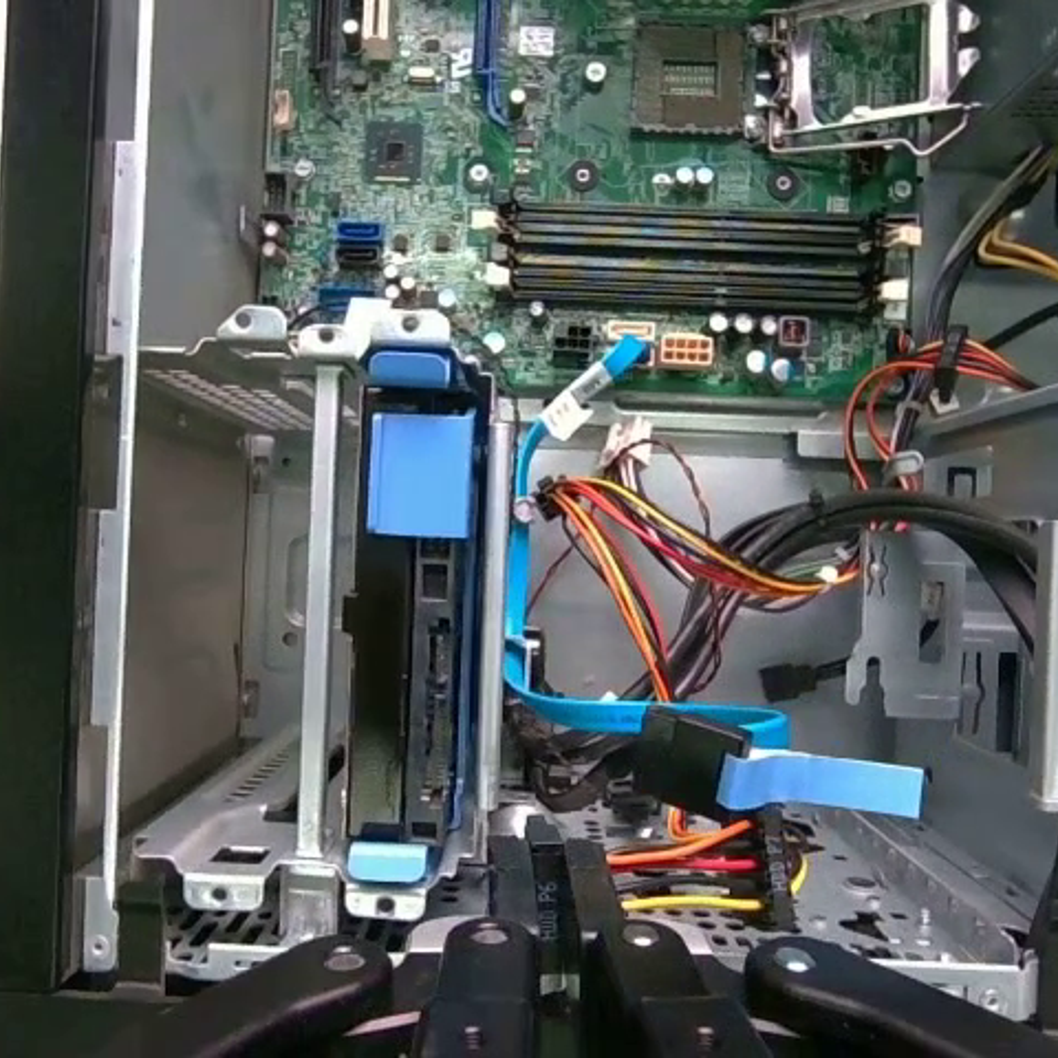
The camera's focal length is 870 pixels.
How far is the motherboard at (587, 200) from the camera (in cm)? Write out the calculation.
True span ≈ 24.2 cm
Edge pixels: (265, 200), (913, 200)
Apparent span = 913 − 265 = 648 px
Distance from the camera = focal length × true span ÷ apparent span = 870 × 24.2 ÷ 648 = 32.5 cm
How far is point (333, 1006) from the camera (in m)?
0.10
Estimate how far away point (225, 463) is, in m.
0.31
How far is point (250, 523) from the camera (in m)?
0.34
